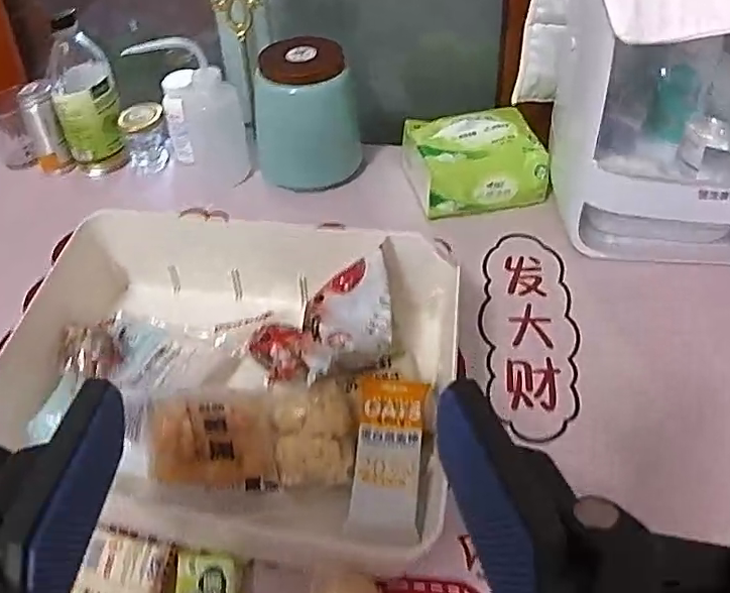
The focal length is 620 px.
Input: Estimate the distance from the camera to the spot at pixel 688,227. Measure in centimeters.
Output: 53
Input: Estimate the distance from the camera to the spot at pixel 610,23. Measure in centimeters.
Output: 37
Input: Estimate the distance from the camera to the spot at pixel 716,123. Measure in centimeters.
Output: 45
Input: Estimate the distance from the camera to the spot at pixel 364,342. Measure in centimeters.
Output: 42
Input: Estimate the distance from the camera to the spot at pixel 291,545. Measure in centimeters.
Output: 32
Input: Estimate the distance from the camera to the spot at pixel 24,278. Measure in centimeters.
Output: 56
Input: What's the range from the camera to the spot at pixel 501,25, in centimeters?
Output: 62
